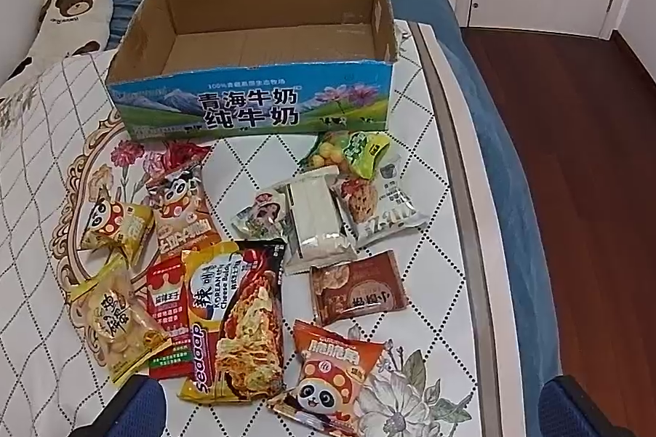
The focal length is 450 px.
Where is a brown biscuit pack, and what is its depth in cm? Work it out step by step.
Location: (356, 298)
Edges: (312, 298), (401, 279)
Apparent span = sqrt((401 - 312)^2 + (298 - 279)^2) = 91 px
True span ≈ 9.4 cm
Depth = focal length * true span / apparent span = 450 * 9.4 / 91 = 46.5 cm
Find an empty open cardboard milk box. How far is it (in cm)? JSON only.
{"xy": [250, 109], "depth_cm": 50.5}
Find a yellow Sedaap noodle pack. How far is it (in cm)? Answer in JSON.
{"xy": [228, 331], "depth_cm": 42.5}
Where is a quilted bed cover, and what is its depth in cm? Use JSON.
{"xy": [6, 222], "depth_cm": 52.4}
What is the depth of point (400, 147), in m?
0.527
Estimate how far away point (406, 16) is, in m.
1.145
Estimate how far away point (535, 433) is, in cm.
41.7
